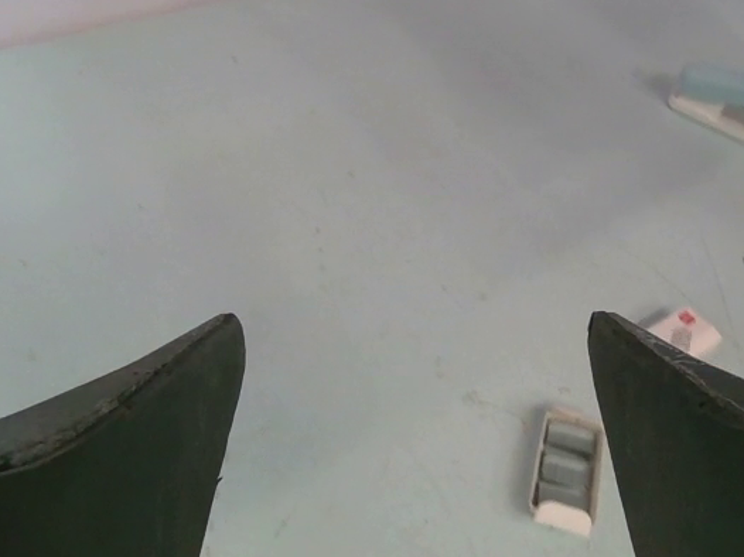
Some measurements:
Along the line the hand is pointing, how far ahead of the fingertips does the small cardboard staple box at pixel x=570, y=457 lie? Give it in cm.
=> 4.5
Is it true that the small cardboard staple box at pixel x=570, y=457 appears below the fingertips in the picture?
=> yes
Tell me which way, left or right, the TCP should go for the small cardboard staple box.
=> right
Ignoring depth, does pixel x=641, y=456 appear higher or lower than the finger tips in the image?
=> lower
